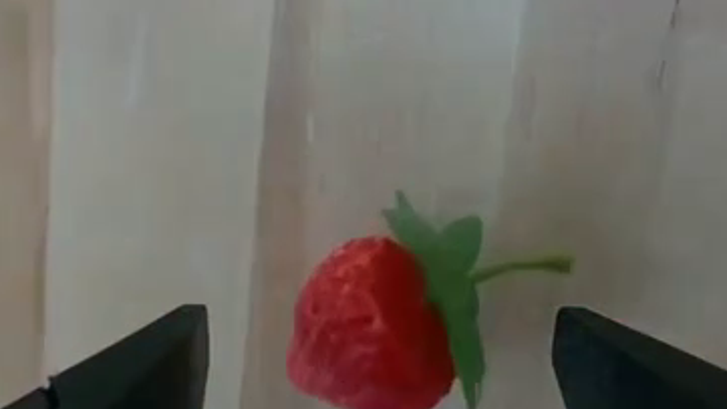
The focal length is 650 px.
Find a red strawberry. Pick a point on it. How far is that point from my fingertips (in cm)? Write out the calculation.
Where the fingertips would meet: pixel (384, 334), depth ~ 11.0 cm
Red strawberry: pixel (369, 361), depth ~ 12.2 cm
Forward = object depth - fingertip depth = 12.2 - 11.0 = 1.2 cm
Right of the fingertips ~ -0.2 cm
Down from the fingertips ~ 0.7 cm
Total distance = sqrt(forward**2 + right**2 + down**2) = sqrt(1.2**2 + (-0.2)**2 + 0.7**2) = 1.4 cm
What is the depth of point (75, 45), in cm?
13.4
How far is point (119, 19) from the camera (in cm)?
13.2
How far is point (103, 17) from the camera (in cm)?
13.3
